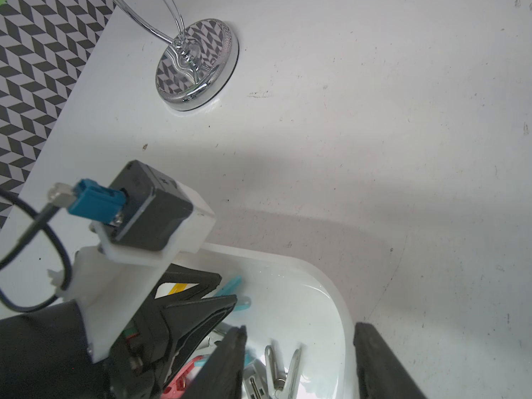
Operator: Along the line the hand is pointing, how far ahead of the fingertips does the grey clothespins seen at [270, 367] lie?
(a) 60 millimetres
(b) 121 millimetres
(c) 244 millimetres
(d) 30 millimetres
Robot: a
Operator: How much higher or lower than the tool line is the grey clothespins seen at [270, 367], as seen by the wrist camera?
(a) down 128 millimetres
(b) up 128 millimetres
Robot: a
